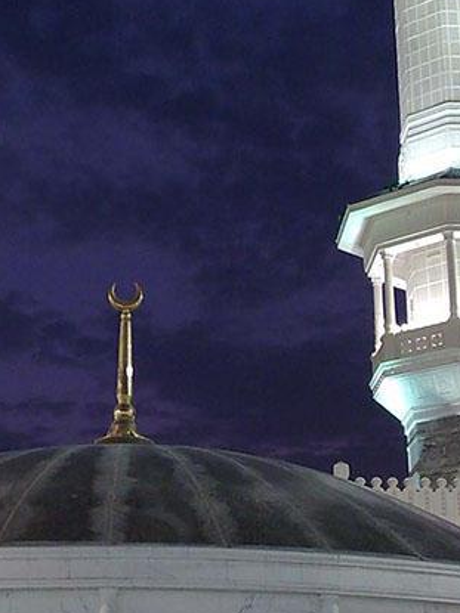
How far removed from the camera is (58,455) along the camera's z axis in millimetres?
18394

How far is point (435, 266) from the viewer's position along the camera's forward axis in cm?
4504

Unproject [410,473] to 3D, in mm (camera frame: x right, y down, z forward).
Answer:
(5400, 4997, 45133)

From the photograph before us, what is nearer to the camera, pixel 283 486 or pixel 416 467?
pixel 283 486

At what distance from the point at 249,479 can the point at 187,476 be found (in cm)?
81

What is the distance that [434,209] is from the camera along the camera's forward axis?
44.2m

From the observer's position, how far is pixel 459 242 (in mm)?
44155

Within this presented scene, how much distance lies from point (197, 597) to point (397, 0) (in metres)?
37.8

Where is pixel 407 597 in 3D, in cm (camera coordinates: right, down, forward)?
(189, 310, 1611)

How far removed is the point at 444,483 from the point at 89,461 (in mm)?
22862

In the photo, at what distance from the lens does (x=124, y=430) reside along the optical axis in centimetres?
2102

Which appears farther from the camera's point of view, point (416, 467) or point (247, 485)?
point (416, 467)

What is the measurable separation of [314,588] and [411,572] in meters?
1.26

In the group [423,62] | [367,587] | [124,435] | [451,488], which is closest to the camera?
[367,587]

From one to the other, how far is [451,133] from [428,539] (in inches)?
1210

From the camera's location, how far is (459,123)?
154 ft

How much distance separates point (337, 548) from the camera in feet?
52.9

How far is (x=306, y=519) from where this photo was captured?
54.9 feet

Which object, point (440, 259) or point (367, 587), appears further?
point (440, 259)

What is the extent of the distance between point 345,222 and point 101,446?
1139 inches

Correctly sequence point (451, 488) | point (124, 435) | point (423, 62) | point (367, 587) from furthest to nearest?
point (423, 62)
point (451, 488)
point (124, 435)
point (367, 587)

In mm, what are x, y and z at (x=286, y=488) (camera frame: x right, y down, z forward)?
(665, 2162, 17858)

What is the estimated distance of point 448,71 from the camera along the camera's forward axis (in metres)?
47.8
